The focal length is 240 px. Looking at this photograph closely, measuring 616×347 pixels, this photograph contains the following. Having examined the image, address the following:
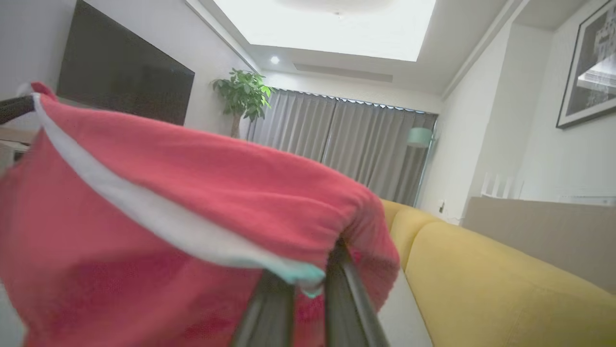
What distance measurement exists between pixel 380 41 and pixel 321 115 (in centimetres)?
150.8

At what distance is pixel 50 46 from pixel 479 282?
277.1cm

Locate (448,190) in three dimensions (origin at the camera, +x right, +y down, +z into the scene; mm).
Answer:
(1280, -19, 2151)

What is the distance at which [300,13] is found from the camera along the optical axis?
252.7cm

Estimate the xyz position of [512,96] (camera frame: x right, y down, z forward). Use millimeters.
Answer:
(1424, -669, 1595)

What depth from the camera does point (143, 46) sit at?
2.10 m

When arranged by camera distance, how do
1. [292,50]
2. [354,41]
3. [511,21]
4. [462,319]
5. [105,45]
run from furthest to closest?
[292,50]
[354,41]
[105,45]
[511,21]
[462,319]

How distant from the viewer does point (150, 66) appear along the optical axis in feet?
7.27

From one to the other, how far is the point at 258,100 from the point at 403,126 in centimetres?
220.7

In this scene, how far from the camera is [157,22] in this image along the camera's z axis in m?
2.26

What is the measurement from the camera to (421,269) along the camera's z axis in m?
1.18

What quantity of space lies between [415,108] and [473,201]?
7.972 feet

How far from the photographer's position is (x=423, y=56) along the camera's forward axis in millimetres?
2648

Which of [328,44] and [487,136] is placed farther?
[328,44]

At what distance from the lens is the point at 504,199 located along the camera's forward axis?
3.938 feet

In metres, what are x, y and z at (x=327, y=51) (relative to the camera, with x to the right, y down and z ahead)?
(0.258, -1.892, 3.160)

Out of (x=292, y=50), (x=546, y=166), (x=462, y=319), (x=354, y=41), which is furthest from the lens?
(x=292, y=50)

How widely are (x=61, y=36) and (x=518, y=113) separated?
10.754ft

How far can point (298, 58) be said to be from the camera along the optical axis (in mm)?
3575

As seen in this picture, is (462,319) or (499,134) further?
(499,134)

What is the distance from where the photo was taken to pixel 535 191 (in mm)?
1374

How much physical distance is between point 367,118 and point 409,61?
1.04 m

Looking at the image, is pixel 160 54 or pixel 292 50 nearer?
pixel 160 54
